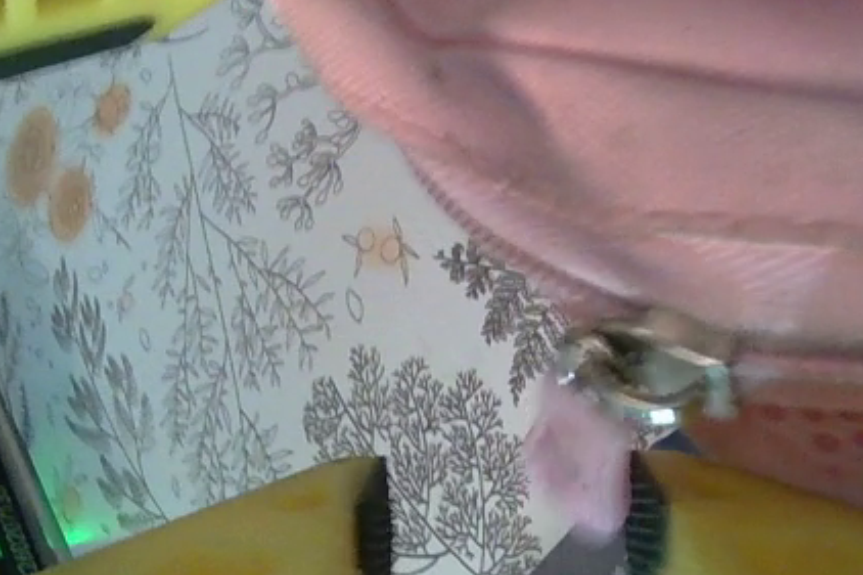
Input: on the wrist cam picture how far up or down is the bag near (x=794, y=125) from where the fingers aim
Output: 4.3 centimetres up in the tool frame.
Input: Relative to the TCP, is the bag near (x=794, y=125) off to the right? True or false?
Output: true
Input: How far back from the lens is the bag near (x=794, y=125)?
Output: Estimated at 8.1 centimetres.
